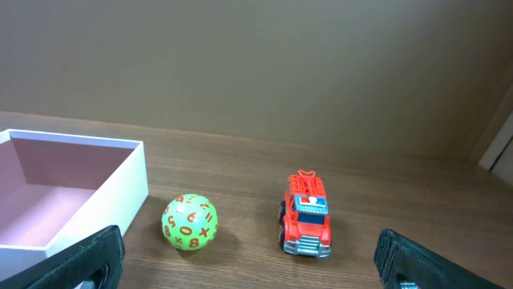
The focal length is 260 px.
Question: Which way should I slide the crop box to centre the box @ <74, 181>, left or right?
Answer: left

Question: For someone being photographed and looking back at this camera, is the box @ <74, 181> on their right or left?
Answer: right

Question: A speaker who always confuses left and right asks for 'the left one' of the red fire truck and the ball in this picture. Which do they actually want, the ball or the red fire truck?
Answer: the red fire truck

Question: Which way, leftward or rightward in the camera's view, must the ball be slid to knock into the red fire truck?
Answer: rightward

